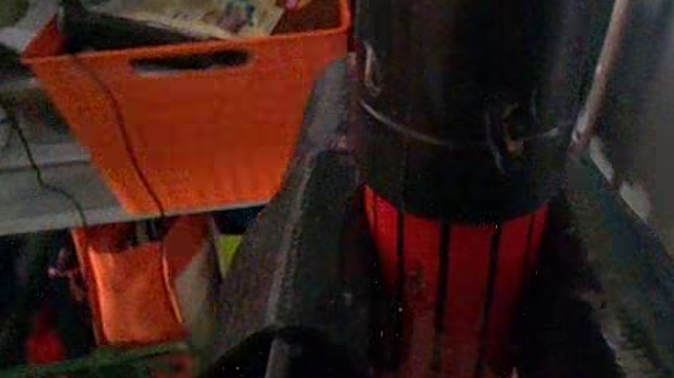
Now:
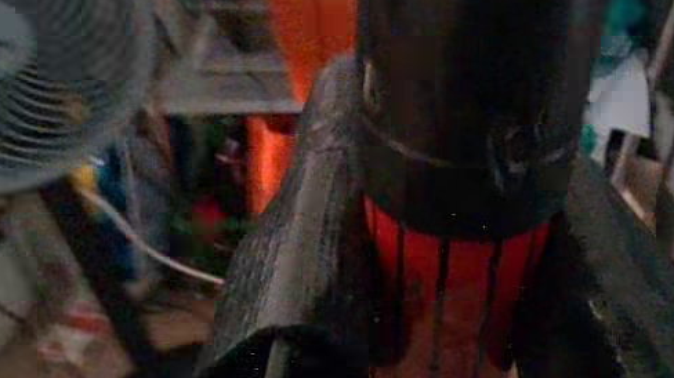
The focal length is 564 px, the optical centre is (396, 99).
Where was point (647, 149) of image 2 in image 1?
hidden
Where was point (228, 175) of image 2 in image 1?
[64, 291]
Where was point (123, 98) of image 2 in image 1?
out of view
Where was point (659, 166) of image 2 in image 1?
hidden
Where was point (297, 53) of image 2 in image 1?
[111, 154]
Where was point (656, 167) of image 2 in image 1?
hidden
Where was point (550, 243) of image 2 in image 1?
on the gripper
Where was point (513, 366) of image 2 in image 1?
on the gripper
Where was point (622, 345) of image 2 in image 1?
on the gripper
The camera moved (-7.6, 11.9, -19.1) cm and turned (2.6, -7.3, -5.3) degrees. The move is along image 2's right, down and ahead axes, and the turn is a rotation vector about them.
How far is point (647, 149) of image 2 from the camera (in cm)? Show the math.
In image 1: hidden, so can't triangulate
Depth by eye ≈ 91.9 cm
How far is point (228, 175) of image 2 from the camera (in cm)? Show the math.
In image 1: (64, 291)
Lens distortion: small
With the camera's turn undone = (64, 291) rotated by (-2.6, 7.3, 5.3) degrees = (134, 280)
Parallax in y = 280 - 175 = 105 px
Pixels from centre = 280 - 99 = 181 px
Depth = (focal length · move down - pixels from centre · move ahead) / parallax = (564 · 11.9 - 181 · (-19.1)) / 105 = (6711.6 - (-3457.1)) / 105 = 10168.7 / 105 = 96.8 cm
